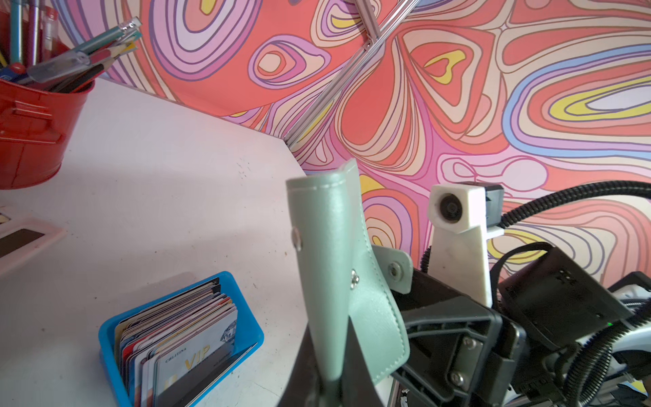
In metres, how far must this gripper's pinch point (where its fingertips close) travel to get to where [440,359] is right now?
0.091

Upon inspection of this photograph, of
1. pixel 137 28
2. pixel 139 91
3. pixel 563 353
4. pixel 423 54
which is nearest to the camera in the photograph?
pixel 563 353

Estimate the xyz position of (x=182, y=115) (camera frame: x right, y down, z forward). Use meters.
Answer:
(-0.312, -0.170, 0.488)

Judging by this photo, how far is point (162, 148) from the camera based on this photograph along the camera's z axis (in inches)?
15.54

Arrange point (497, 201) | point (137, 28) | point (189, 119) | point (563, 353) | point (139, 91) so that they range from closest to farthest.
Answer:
point (497, 201) → point (563, 353) → point (137, 28) → point (139, 91) → point (189, 119)

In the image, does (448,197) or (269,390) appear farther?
(269,390)

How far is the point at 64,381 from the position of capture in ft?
0.580

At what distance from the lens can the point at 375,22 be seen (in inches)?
26.81

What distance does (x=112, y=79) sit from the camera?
426mm

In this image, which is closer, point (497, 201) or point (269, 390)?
point (497, 201)

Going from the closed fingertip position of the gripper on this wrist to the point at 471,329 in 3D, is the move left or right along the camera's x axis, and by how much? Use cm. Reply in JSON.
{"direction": "right", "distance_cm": 8.4}

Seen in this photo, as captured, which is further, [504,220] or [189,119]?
[189,119]

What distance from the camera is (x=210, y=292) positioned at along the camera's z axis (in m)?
0.260

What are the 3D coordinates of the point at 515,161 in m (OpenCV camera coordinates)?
(0.500, -0.096, 0.607)

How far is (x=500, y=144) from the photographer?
0.620 meters

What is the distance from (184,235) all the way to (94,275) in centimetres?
10.4

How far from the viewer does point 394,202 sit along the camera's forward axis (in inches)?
29.43

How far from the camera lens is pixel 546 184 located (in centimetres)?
58.0

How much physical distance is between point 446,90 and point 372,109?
0.739ft

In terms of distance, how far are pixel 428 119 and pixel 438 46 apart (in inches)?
7.97

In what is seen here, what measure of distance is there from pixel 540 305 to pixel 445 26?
0.770m

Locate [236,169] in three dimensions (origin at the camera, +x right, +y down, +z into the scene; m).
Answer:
(-0.207, -0.065, 0.515)

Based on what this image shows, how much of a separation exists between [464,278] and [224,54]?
61.5 cm

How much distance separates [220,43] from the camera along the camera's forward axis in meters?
0.501

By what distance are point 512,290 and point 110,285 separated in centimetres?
38.3

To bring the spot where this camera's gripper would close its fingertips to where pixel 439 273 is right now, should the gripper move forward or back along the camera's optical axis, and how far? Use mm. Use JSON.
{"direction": "forward", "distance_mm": 88}

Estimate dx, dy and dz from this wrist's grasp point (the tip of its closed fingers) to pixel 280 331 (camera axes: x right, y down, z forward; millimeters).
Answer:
(-70, 136, 251)
